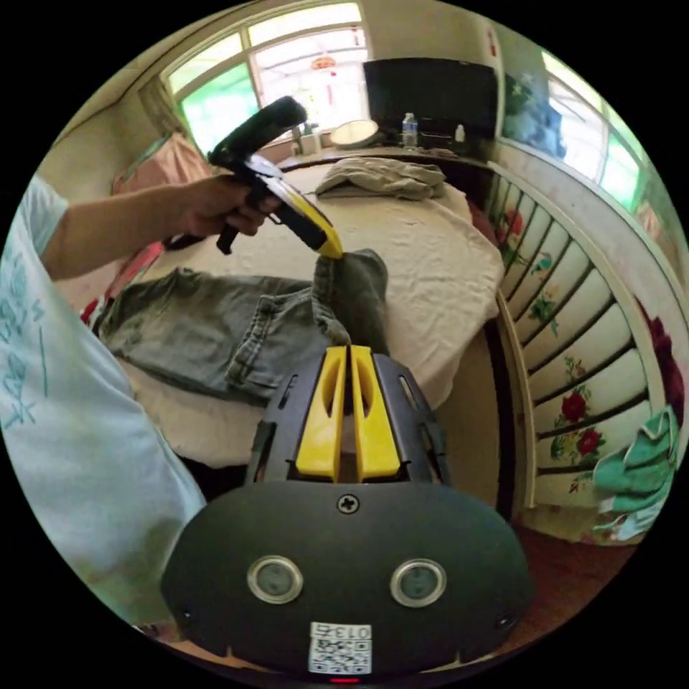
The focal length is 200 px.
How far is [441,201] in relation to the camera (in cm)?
52.4

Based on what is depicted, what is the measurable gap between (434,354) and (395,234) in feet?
1.113

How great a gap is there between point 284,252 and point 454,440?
126.1 centimetres

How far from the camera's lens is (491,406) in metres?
1.067

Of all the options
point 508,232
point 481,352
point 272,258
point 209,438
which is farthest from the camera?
point 481,352

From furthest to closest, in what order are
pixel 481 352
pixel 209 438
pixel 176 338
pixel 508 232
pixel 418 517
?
pixel 481 352, pixel 508 232, pixel 176 338, pixel 209 438, pixel 418 517

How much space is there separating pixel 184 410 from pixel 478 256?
68.7cm

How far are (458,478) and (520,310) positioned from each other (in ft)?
3.244

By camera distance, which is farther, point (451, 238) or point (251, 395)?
point (451, 238)

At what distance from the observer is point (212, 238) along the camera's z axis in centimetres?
63.3

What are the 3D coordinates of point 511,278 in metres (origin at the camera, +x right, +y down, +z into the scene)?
(0.937, -0.406, 0.860)

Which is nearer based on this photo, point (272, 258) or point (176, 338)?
point (176, 338)

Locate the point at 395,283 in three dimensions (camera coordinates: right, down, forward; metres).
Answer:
(0.095, -0.129, 0.365)

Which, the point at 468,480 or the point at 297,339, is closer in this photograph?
the point at 297,339

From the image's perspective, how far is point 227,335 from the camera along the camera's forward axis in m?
0.335

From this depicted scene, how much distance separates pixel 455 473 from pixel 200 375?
1.281 metres

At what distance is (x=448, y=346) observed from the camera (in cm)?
28.9

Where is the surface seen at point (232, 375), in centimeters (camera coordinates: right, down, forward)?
(-17.5, 3.9, 28.4)

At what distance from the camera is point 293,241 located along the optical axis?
1.623 feet

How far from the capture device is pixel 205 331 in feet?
1.146

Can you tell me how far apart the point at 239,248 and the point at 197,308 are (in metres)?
0.272

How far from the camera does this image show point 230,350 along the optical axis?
31.8 cm

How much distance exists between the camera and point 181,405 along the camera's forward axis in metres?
0.288
